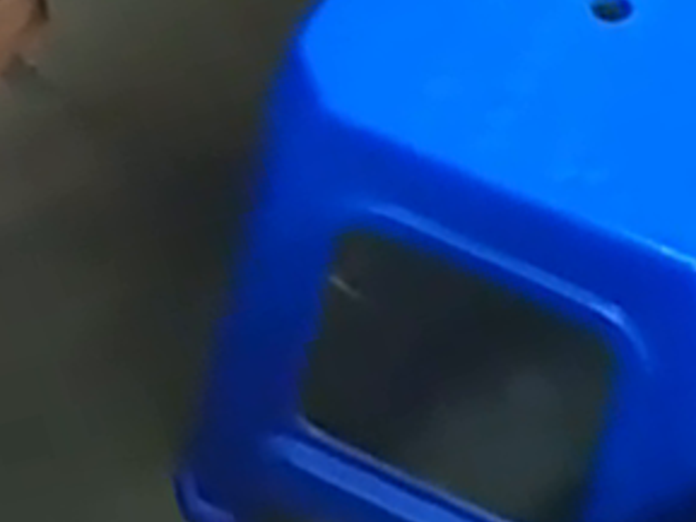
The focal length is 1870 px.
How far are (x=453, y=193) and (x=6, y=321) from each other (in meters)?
0.477

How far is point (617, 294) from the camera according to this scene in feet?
3.160

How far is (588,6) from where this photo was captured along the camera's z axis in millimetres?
1015

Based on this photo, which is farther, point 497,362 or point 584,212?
point 497,362

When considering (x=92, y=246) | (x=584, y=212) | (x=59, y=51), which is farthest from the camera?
(x=59, y=51)

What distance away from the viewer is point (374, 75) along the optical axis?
3.177 ft

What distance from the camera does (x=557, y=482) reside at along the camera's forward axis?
1.370 m

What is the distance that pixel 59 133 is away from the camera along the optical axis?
145.1 cm

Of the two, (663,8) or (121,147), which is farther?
(121,147)

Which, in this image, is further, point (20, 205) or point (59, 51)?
point (59, 51)

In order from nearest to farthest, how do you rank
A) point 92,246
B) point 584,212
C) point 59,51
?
1. point 584,212
2. point 92,246
3. point 59,51

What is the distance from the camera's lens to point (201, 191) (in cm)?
137.5

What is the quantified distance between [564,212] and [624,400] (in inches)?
4.52

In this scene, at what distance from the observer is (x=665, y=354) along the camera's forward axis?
0.964 meters

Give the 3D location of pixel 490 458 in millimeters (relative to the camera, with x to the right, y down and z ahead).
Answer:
(105, 147, 1386)

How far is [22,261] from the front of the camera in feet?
4.515

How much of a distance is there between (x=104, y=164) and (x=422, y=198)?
487 millimetres

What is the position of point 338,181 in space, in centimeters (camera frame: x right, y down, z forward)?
(-0.5, -4.2, 100.1)

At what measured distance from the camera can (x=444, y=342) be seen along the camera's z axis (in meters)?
1.410

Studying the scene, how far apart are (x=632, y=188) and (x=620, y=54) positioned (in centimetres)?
9.0

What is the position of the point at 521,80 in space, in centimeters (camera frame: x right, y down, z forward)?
(9.1, -9.5, 98.3)

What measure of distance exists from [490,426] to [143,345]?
0.871 feet
